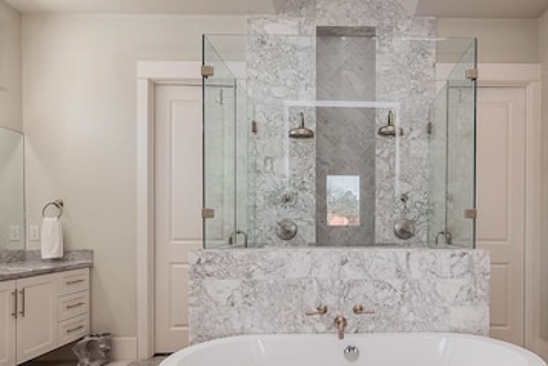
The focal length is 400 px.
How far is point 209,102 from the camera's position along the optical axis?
7.50 feet

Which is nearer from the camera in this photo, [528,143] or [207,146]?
[207,146]

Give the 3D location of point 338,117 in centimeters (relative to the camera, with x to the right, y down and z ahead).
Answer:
(38, -36, 231)

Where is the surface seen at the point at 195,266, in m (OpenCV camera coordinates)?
(-0.35, 0.40, 1.96)

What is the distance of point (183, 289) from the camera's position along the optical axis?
3217 mm

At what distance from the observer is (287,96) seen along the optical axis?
236 cm

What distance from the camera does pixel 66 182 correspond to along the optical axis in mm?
3406

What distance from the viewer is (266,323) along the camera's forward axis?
6.11 ft

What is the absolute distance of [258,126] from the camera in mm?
2361

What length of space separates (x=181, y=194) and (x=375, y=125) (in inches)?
66.5

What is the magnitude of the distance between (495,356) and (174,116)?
280cm

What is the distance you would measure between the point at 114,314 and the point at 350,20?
2.77 m

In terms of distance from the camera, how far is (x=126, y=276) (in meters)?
3.25

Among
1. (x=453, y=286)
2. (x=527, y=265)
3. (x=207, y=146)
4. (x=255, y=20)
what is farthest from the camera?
(x=255, y=20)

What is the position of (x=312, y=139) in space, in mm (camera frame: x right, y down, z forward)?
(233, -235, 2317)

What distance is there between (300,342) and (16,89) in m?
2.91

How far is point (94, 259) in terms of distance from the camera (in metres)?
3.30

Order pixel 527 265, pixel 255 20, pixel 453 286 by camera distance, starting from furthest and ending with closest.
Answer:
pixel 255 20 > pixel 527 265 > pixel 453 286

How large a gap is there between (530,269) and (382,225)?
1479 mm

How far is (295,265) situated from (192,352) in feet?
1.90

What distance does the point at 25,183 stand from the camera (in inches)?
136

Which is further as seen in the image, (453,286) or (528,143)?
(528,143)

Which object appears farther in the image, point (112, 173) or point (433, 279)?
point (112, 173)
